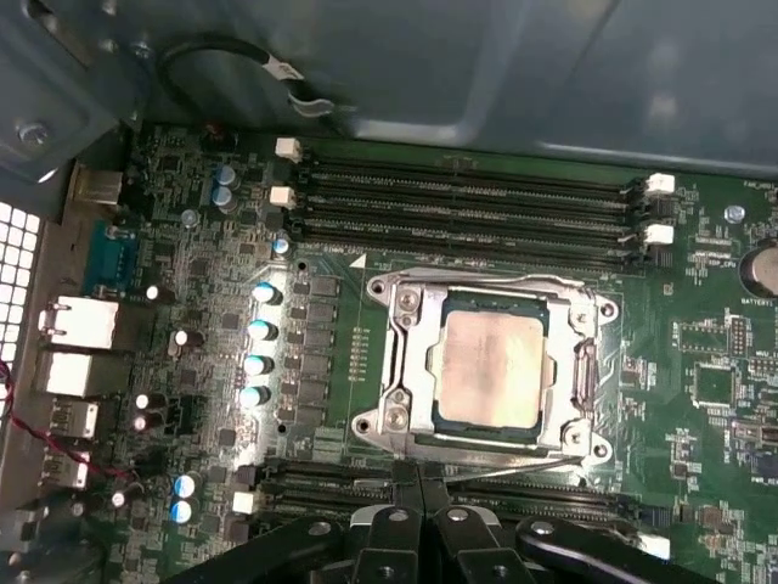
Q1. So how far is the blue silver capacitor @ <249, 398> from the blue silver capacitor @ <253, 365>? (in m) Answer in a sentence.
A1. It's about 0.012 m.

